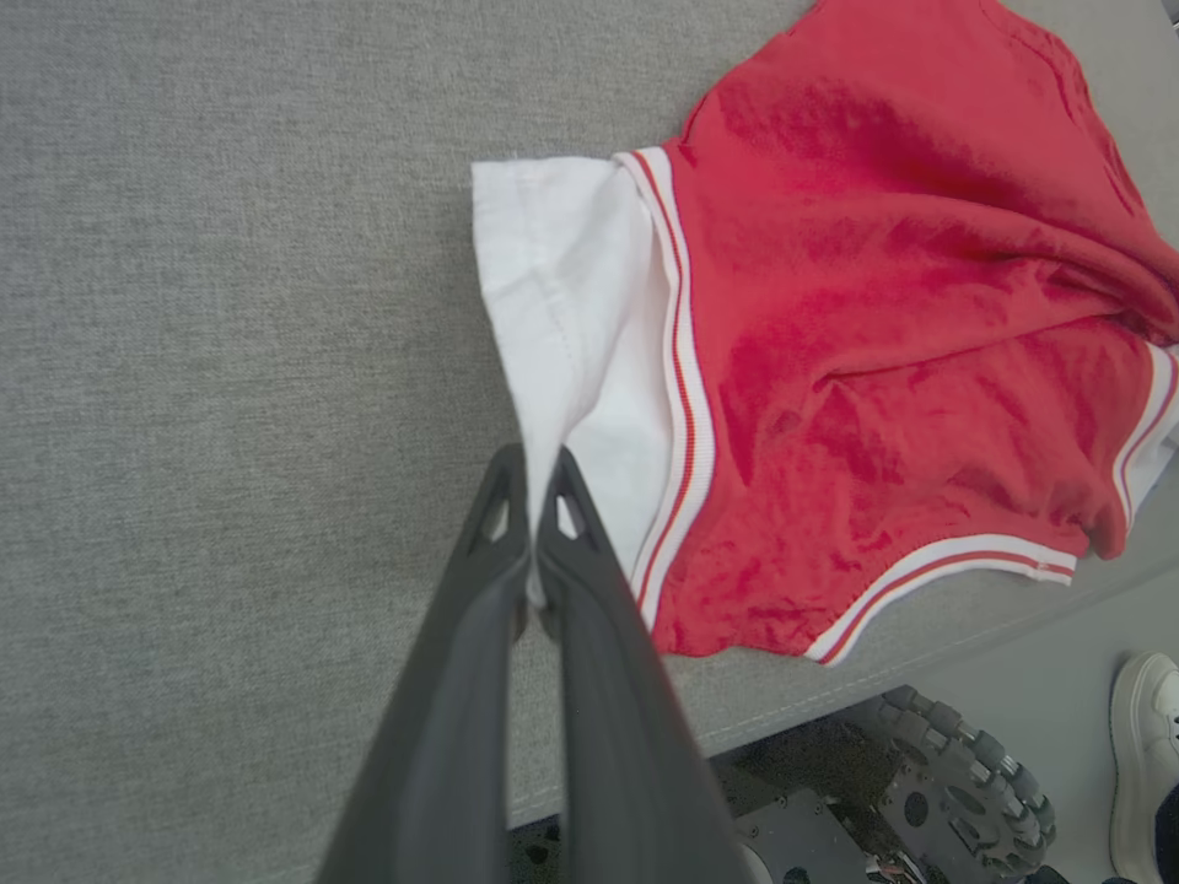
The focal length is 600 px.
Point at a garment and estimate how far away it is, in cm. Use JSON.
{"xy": [875, 354], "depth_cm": 20.9}
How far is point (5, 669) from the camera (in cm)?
13.6
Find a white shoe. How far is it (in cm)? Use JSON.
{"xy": [1158, 744], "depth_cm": 66.4}
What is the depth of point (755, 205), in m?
0.205
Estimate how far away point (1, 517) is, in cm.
13.8
